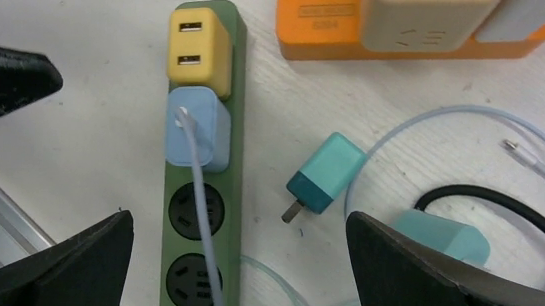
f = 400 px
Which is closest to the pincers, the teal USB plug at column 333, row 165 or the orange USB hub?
teal USB plug
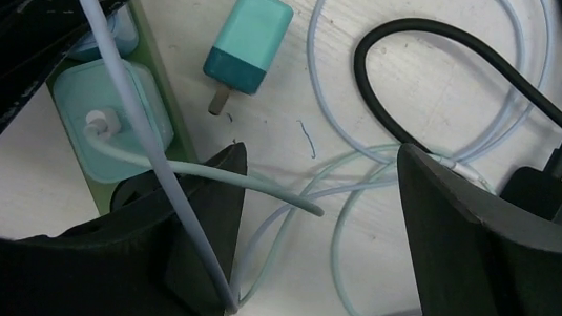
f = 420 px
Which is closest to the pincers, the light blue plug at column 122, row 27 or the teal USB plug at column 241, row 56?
teal USB plug
